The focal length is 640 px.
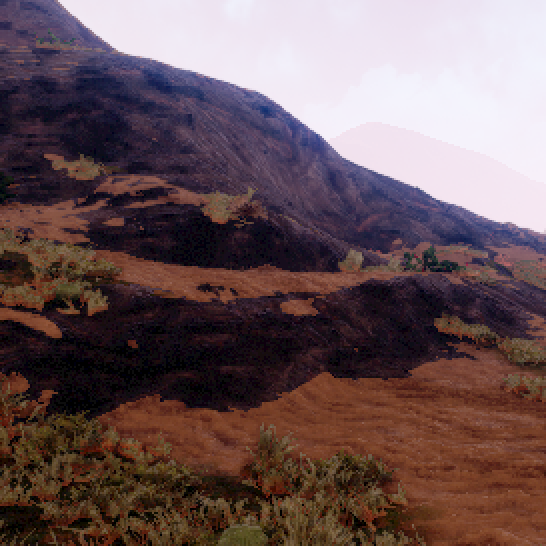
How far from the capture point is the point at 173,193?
41.6 feet

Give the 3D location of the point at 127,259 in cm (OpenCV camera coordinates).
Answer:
(-201, -19, 962)

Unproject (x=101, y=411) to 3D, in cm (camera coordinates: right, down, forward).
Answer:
(-139, 116, 563)

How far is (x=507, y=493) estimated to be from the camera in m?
3.77

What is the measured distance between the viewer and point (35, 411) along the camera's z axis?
5.22m

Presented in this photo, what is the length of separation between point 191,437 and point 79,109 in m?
12.6

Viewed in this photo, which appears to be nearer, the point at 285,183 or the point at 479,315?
the point at 479,315

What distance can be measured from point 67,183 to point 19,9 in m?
23.9

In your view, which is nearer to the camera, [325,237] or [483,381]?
[483,381]

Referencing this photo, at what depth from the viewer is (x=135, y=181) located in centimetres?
1295

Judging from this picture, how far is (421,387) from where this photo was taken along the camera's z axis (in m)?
7.18

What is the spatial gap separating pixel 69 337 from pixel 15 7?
3126cm

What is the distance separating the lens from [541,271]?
19.2 meters

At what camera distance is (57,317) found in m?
6.56

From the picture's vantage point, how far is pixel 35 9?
33.6 metres

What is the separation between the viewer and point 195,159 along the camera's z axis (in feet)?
54.5

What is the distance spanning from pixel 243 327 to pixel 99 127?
9818 millimetres

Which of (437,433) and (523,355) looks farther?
(523,355)

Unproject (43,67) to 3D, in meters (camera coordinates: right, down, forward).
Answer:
(-5.94, -5.47, 18.29)

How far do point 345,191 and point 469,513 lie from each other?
71.3 feet

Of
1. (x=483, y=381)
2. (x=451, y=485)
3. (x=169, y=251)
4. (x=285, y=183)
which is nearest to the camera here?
(x=451, y=485)

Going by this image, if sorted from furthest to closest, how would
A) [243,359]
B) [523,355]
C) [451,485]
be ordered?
[523,355], [243,359], [451,485]

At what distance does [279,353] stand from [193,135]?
1197cm
